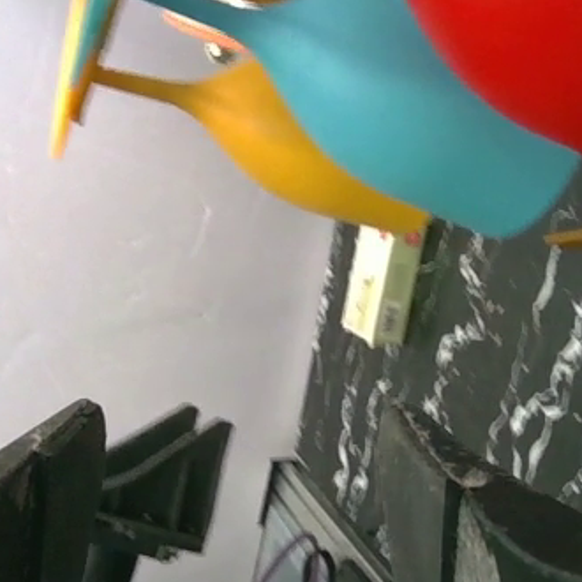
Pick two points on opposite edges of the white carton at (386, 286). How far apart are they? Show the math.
Real size ≈ 6.0 cm
Endpoints: (350, 279), (413, 291)
Apparent size = √((413 - 350)² + (291 - 279)²) = 64 px
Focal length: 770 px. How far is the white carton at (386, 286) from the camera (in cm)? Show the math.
Distance = focal length · real size / apparent size = 770 · 6.0 / 64 = 72.2 cm
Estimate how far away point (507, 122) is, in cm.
25.0
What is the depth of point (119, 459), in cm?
56.4
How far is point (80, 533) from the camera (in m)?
0.127
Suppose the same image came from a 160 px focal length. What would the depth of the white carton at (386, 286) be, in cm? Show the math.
Distance = focal length · real size / apparent size = 160 · 6.0 / 64 = 15.0 cm
